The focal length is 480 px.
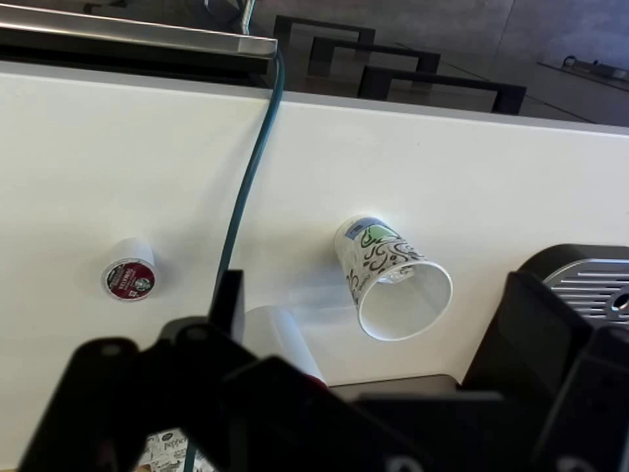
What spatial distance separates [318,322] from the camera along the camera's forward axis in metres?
0.572

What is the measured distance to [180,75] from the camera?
46.4cm

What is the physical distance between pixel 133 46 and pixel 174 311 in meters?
0.265

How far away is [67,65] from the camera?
428 millimetres

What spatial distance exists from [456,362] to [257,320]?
12.17 inches

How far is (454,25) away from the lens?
1745mm

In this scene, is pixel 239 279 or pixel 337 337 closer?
pixel 239 279

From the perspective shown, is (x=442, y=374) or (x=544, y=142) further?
(x=442, y=374)

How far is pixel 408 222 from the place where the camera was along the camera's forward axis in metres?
0.532

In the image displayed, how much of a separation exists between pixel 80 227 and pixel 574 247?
1.834 feet

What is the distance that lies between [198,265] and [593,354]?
1.360 feet

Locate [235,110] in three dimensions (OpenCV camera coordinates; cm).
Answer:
(-7.0, -11.0, 41.9)

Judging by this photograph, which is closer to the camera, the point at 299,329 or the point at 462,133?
the point at 462,133

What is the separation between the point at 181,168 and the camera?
1.409ft

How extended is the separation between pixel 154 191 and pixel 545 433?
1.329 feet

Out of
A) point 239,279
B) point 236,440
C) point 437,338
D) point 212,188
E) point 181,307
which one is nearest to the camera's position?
point 236,440

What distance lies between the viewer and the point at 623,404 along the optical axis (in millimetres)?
90

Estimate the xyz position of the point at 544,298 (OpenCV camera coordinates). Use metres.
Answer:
(0.064, 0.018, 0.140)

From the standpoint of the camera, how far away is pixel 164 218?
1.469 feet

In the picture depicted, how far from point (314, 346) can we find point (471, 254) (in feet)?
0.710

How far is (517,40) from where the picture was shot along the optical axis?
1798 mm

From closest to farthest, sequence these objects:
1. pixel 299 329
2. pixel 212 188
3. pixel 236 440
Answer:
pixel 236 440 < pixel 212 188 < pixel 299 329

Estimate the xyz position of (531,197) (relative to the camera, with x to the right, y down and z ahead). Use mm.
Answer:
(242, -43, 559)
